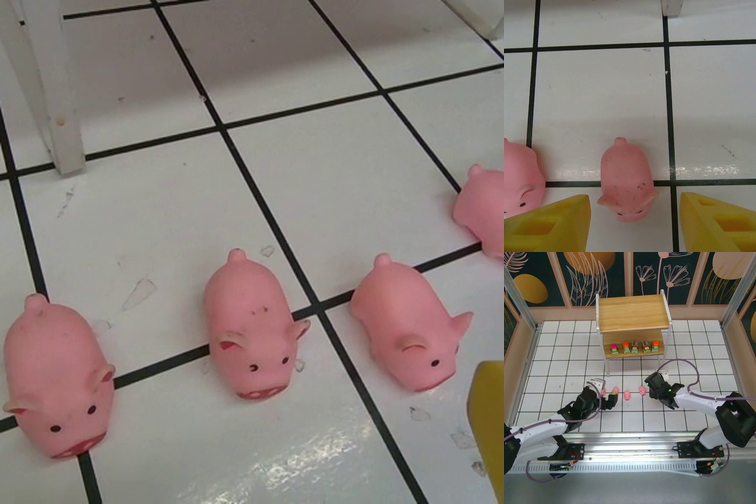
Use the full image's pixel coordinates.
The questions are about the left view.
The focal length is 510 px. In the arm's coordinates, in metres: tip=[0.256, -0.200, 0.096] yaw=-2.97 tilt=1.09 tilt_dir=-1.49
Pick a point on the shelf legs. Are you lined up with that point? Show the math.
Shelf legs: pixel (47, 35)
Spot straight below the gripper: (178, 461)
Gap right in the image ~ -0.055 m
Gap up in the image ~ 0.111 m
Image right, in the arm's axes = (cos(yaw), sin(yaw)) = (cos(-2.97), sin(-2.97)) = (-0.985, -0.171)
Image up, in the arm's axes = (-sin(yaw), cos(yaw)) = (0.171, -0.985)
Move = gap right * image right + gap up * image up = -0.055 * (-0.985, -0.171) + 0.111 * (0.171, -0.985) = (0.073, -0.100) m
New position = tip + move = (0.256, -0.200) + (0.073, -0.100) = (0.329, -0.300) m
Distance to move = sqrt(0.073**2 + (-0.100)**2) = 0.124 m
Lined up (within 0.02 m)? 0.124 >= 0.02, so no
